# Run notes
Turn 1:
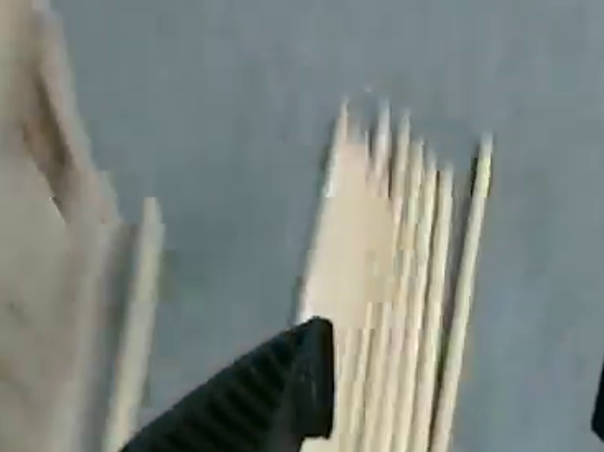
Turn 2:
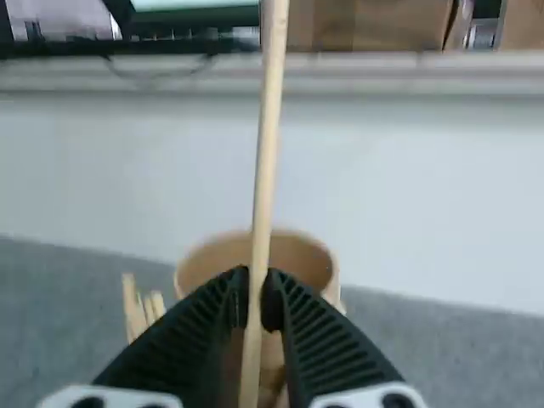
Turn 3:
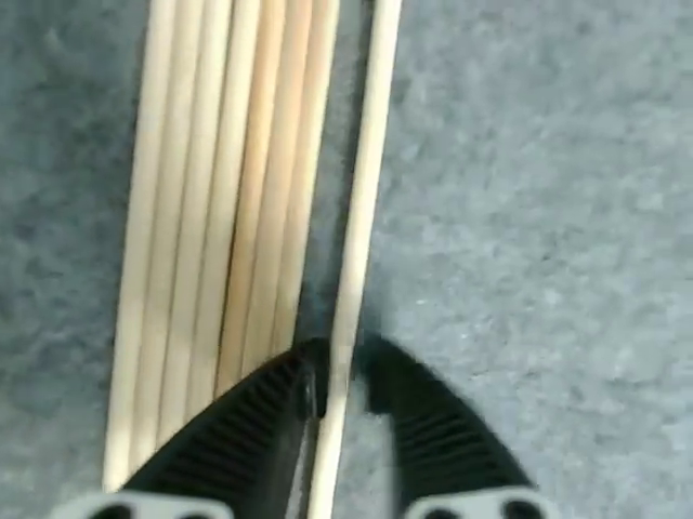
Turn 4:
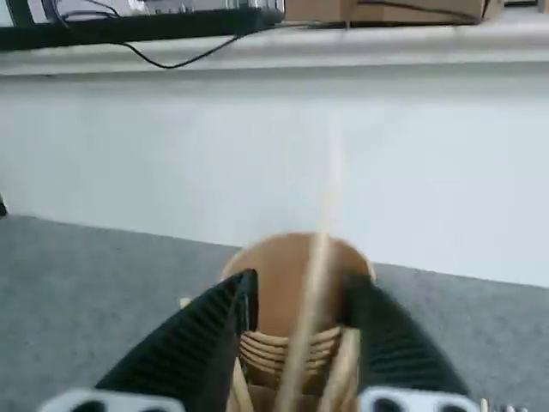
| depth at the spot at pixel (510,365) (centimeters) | 32.9 |
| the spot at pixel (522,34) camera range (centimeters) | 29.7 |
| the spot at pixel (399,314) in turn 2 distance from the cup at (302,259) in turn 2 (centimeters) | 24.2 |
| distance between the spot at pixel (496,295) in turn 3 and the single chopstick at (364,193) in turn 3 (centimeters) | 4.2 |
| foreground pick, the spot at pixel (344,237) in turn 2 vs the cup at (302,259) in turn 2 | cup at (302,259) in turn 2 |
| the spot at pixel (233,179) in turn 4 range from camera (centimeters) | 48.4 |
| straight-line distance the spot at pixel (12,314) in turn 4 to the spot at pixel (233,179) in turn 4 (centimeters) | 28.7 |
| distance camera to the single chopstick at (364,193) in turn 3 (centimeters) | 11.5 |
